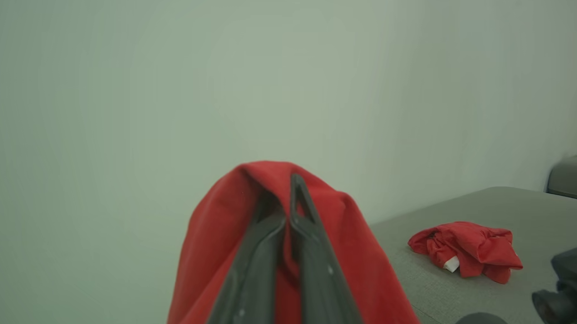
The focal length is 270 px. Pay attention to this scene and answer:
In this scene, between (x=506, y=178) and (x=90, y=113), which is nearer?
(x=90, y=113)

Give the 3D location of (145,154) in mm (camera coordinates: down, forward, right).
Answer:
(-13, 480, -258)

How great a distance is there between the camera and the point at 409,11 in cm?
75.8

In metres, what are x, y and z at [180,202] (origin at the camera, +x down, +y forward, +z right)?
(0.081, 0.528, -0.214)

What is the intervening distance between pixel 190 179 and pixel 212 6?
325mm

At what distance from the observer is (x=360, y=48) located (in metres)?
0.694

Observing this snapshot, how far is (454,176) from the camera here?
3.496 ft

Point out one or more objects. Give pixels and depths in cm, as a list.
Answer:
- light-grey seat (527, 211): 81.8 cm

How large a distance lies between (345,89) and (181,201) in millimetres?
476

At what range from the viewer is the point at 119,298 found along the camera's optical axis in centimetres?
49.0

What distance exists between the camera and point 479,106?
106.2 cm

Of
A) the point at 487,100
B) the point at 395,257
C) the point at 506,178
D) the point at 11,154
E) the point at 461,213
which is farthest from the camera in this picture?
the point at 506,178

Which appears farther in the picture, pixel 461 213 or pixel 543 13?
pixel 543 13

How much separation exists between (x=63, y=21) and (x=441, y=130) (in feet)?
3.429

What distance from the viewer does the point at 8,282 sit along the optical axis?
391 millimetres

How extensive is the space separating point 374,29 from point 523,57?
3.122ft

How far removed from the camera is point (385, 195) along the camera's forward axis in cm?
86.1

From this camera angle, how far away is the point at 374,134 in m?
0.784
